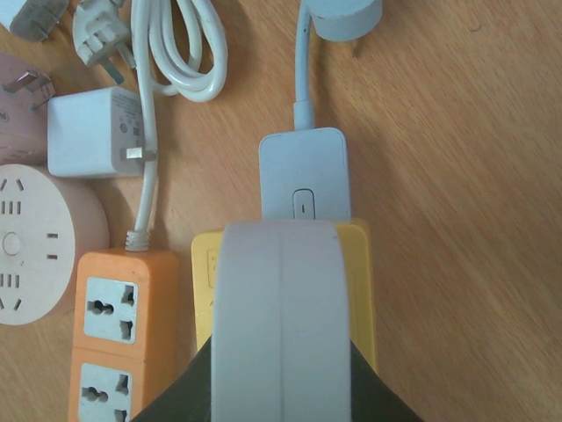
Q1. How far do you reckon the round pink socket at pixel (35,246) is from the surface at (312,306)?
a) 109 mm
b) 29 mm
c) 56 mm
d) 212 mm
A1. d

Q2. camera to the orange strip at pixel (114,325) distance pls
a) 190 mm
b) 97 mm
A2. a

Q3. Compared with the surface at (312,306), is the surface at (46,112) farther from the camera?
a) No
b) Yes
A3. b

